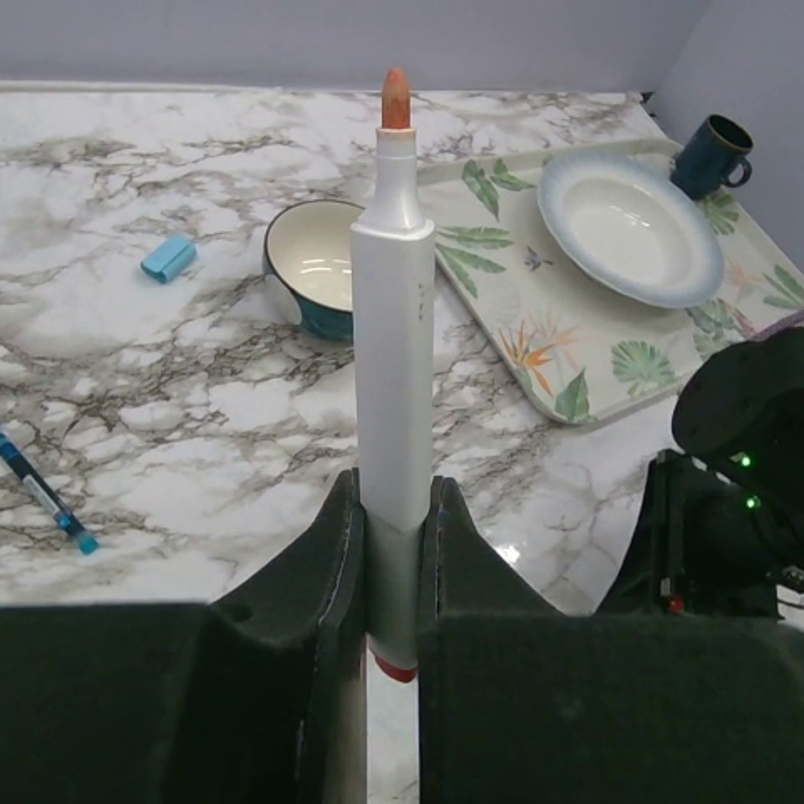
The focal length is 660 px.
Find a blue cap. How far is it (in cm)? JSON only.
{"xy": [173, 255], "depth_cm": 49.5}
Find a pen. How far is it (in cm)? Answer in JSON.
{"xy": [47, 498], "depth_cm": 38.4}
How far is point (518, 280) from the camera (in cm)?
61.8
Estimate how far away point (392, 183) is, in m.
0.089
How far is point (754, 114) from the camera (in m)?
0.828
